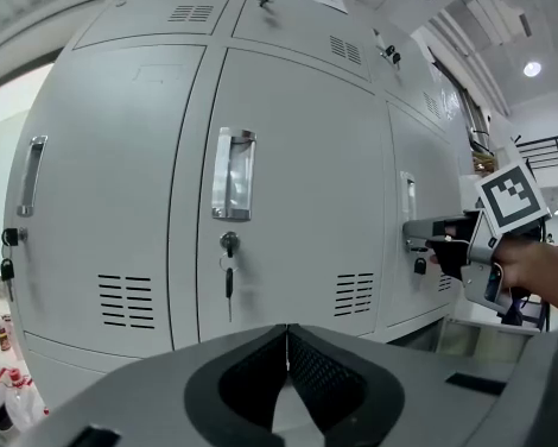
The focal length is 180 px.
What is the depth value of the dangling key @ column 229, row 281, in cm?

Around 15.5 centimeters.

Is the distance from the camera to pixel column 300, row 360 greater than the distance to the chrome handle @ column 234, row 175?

No

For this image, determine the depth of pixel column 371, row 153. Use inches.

It's about 10.1 inches away.

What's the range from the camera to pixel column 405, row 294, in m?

It's roughly 0.265 meters from the lens.

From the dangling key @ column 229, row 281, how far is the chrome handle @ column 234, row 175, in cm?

About 11.4 centimeters.

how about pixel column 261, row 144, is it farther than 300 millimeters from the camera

No

